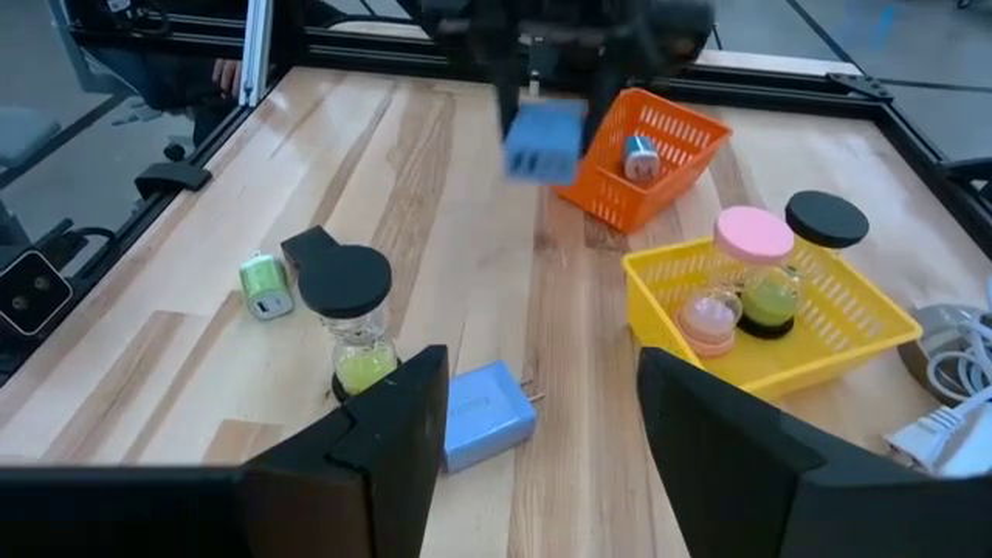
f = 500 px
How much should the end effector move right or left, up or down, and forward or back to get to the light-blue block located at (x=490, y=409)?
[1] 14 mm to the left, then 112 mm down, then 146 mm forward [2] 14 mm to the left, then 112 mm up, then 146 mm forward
[1]
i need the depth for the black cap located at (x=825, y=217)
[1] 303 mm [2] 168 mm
[1]
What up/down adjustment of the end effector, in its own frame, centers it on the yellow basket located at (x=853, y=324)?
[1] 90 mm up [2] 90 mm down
[2]
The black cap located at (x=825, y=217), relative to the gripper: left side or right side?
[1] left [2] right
[2]
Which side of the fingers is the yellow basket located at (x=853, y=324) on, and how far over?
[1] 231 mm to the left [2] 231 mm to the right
[2]
